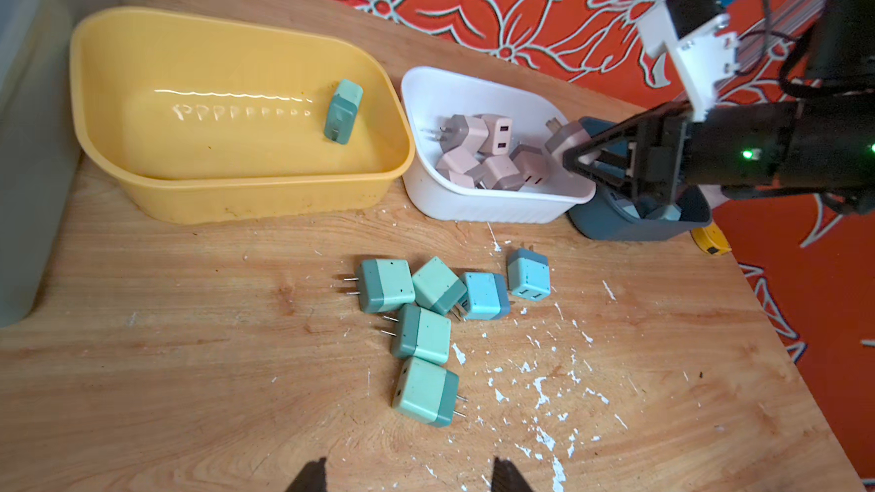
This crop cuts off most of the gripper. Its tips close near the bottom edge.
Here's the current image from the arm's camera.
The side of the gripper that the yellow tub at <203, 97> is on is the left.
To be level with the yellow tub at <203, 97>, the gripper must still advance 11.8 inches.
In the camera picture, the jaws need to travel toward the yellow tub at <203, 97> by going up.
